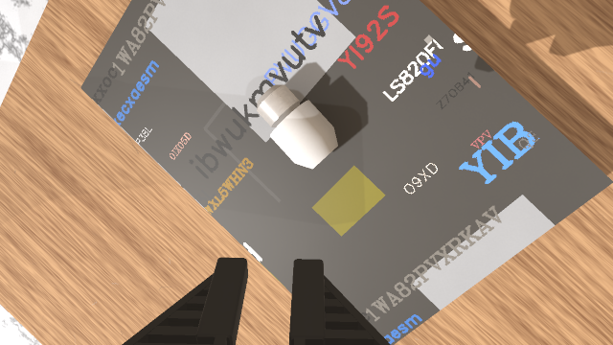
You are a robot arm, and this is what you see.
**Question:** In the wrist camera image, does the gripper need to move up or down to point straight at the surface at (x=499, y=112)?
**Answer:** up

**Question:** Along the hand's up/down axis, how far is the plug @ (x=297, y=126) from the gripper's pointing line in centimeters? Digits only. Use signs: + is down.
**Answer:** -1.2

**Question:** Which one is closer to the fingertips here, the book @ (x=398, y=163) or the surface at (x=167, y=297)?
**Answer:** book @ (x=398, y=163)

**Question:** What's the straight-line gap from fingertip to the surface at (x=482, y=252) in centimeters? Digits only.
**Answer:** 10.9

**Question:** remaining TCP advance to the plug @ (x=297, y=126) in centimeters? Digits only.
**Answer:** 6.8

**Question:** How far does the arm still need to advance before the fingertips are even with the surface at (x=499, y=112) in centimeters? Digits only.
**Answer:** 7.0

**Question:** so is the surface at (x=499, y=112) left of the tool tip or what
**Answer:** No.

